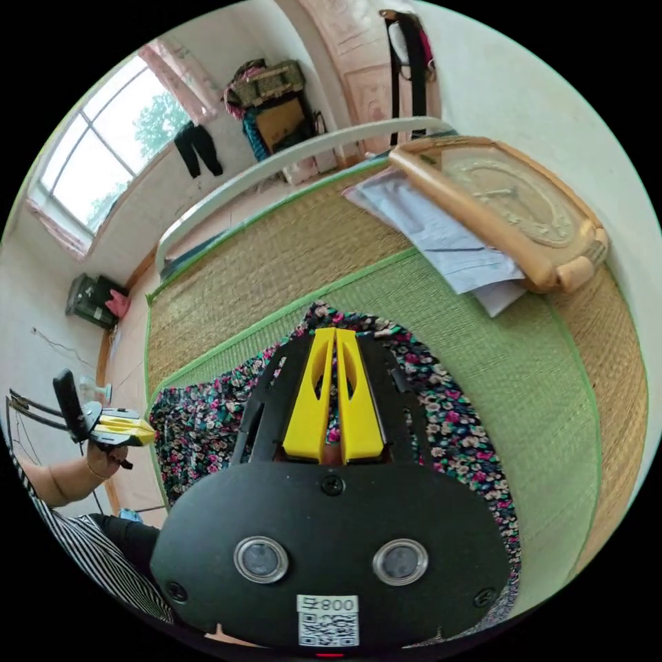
**Question:** what is distance of the spot at (383,449) to the camera
(Unit: millimetres) Number only.
**Answer:** 61

**Question:** Please report the distance between the lens and the spot at (189,419). (Unit: millimetres) Number only.
**Answer:** 223

**Question:** Distance from camera to the spot at (363,359): does it exceed 50 millimeters? Reply YES or NO.
**Answer:** YES.

**Question:** Roughly how much farther back than the spot at (302,423) is the spot at (234,374), in millimetres? Number only.
**Answer:** 169

**Question:** Which one is closer up, the spot at (392,500) or the spot at (255,411)?
**Answer:** spot at (392,500)

**Question:** What distance is there between the spot at (383,449) and the spot at (302,423), in millimetres? Number only.
**Answer:** 31

